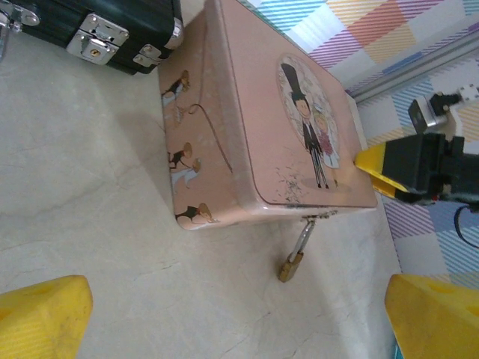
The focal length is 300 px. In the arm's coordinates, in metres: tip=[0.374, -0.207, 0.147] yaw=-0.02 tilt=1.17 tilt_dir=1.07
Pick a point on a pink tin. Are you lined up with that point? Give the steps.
Pink tin: at (254, 113)
Going straight down, the gripper lands at: (75, 313)
Error right in the image ≈ 0.055 m
Error up in the image ≈ 0.128 m
Image right, in the arm's axes = (cos(yaw), sin(yaw)) = (cos(-0.02), sin(-0.02)) = (1.000, -0.020)
Image up, in the arm's axes = (-sin(yaw), cos(yaw)) = (0.020, 1.000)
Move = error right × image right + error up × image up = 0.055 × (1.000, -0.020) + 0.128 × (0.020, 1.000) = (0.058, 0.127) m
New position = tip + move = (0.374, -0.207) + (0.058, 0.127) = (0.432, -0.080) m
Distance to move = √(0.058² + 0.127²) = 0.140 m
Lined up (within 0.02 m)? 0.140 ≥ 0.02, so no
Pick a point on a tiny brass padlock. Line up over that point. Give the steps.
Tiny brass padlock: at (292, 265)
Going straight down, the gripper lands at: (75, 313)
Error right in the image ≈ 0.195 m
Error up in the image ≈ 0.055 m
Image right, in the arm's axes = (cos(yaw), sin(yaw)) = (cos(-0.02), sin(-0.02)) = (1.000, -0.020)
Image up, in the arm's axes = (-sin(yaw), cos(yaw)) = (0.020, 1.000)
Move = error right × image right + error up × image up = 0.195 × (1.000, -0.020) + 0.055 × (0.020, 1.000) = (0.196, 0.051) m
New position = tip + move = (0.374, -0.207) + (0.196, 0.051) = (0.570, -0.156) m
Distance to move = √(0.196² + 0.051²) = 0.203 m
Lined up before the move (within 0.02 m)? 0.203 ≥ 0.02, so no
